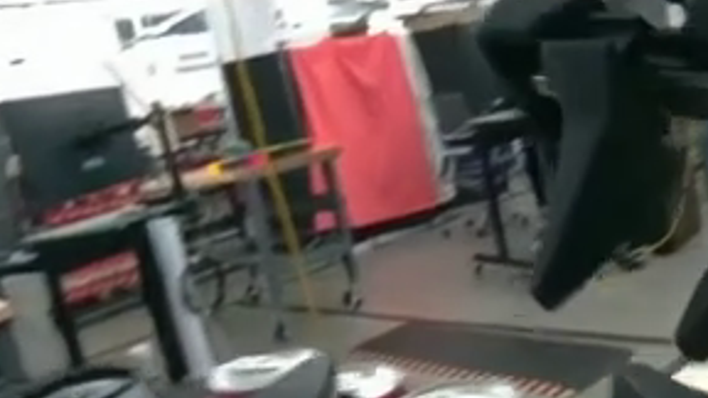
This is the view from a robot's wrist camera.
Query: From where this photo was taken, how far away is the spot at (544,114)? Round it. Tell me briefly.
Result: 28 cm.
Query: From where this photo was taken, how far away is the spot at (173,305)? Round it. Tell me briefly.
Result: 350 cm.
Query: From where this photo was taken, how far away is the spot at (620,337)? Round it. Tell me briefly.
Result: 324 cm.
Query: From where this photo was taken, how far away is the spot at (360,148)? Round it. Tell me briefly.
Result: 558 cm.
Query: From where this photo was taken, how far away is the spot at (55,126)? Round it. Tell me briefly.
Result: 307 cm.
